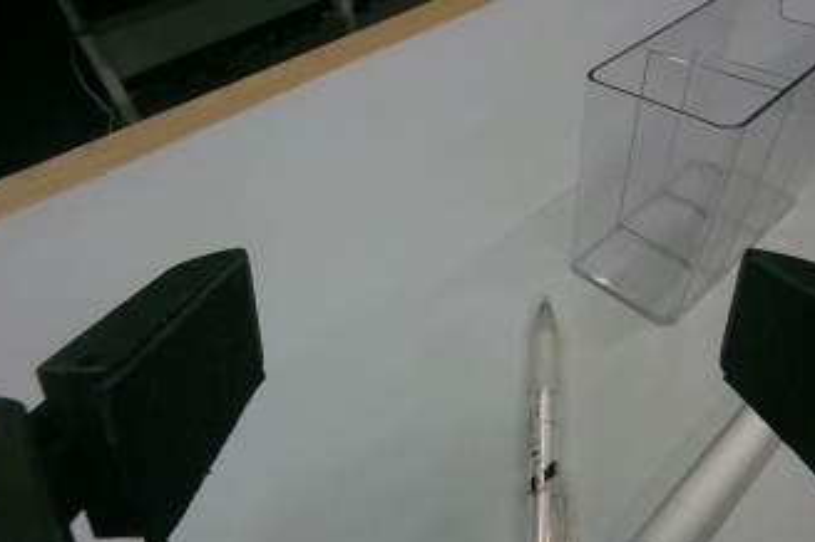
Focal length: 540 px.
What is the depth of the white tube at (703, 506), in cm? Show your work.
Real span ≈ 2.0 cm
Endpoints: (676, 485), (721, 520)
Apparent span = √((721 − 676)² + (520 − 485)²) = 57 px
Depth = focal length × real span ÷ apparent span = 540 × 2.0 ÷ 57 = 18.9 cm
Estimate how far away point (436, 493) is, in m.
0.205
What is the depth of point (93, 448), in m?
0.061
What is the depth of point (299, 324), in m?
0.270
